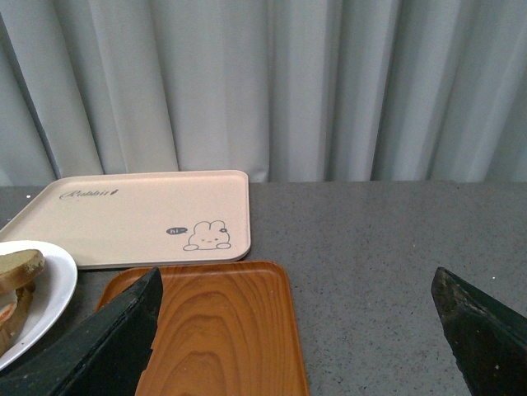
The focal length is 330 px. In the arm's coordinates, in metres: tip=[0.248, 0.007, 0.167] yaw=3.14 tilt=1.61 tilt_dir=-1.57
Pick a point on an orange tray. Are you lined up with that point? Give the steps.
Orange tray: pixel (226, 340)
Spot straight below the gripper: below the image
Error right in the image ≈ -0.055 m
Error up in the image ≈ 0.157 m
Image right, in the arm's axes = (cos(yaw), sin(yaw)) = (cos(3.14), sin(3.14)) = (-1.000, 0.002)
Image up, in the arm's axes = (-sin(yaw), cos(yaw)) = (-0.002, -1.000)
Move = error right · image right + error up · image up = -0.055 · (-1.000, 0.002) + 0.157 · (-0.002, -1.000) = (0.055, -0.157) m
Goal = tip + move = (0.248, 0.007) + (0.055, -0.157) = (0.303, -0.150) m
Distance to move = √(0.055² + (-0.157)²) = 0.166 m
Lined up (within 0.02 m)? 0.166 ≥ 0.02, so no
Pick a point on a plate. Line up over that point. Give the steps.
Plate: pixel (55, 284)
Spot straight below the gripper: below the image
Error right in the image ≈ -0.268 m
Error up in the image ≈ 0.224 m
Image right, in the arm's axes = (cos(yaw), sin(yaw)) = (cos(3.14), sin(3.14)) = (-1.000, 0.002)
Image up, in the arm's axes = (-sin(yaw), cos(yaw)) = (-0.002, -1.000)
Move = error right · image right + error up · image up = -0.268 · (-1.000, 0.002) + 0.224 · (-0.002, -1.000) = (0.268, -0.225) m
Goal = tip + move = (0.248, 0.007) + (0.268, -0.225) = (0.516, -0.218) m
Distance to move = √(0.268² + (-0.225)²) = 0.350 m
Lined up before moving (within 0.02 m)? 0.350 ≥ 0.02, so no
